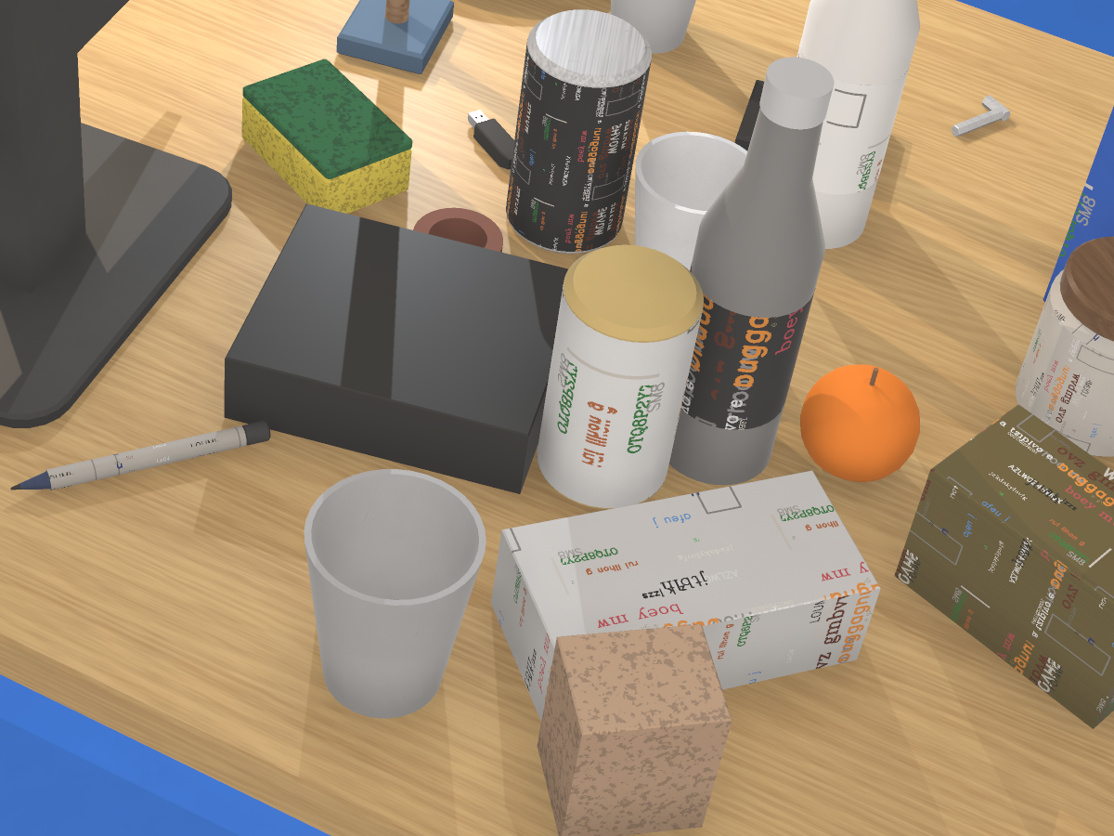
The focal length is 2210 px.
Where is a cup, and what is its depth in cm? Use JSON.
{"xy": [393, 559], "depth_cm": 99.5}
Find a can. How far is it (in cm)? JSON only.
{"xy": [618, 375], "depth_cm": 102.1}
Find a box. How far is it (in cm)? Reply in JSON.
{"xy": [632, 731], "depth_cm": 90.1}
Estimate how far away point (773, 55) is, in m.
1.381
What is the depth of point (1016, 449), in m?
1.043
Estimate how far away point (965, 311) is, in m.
1.228
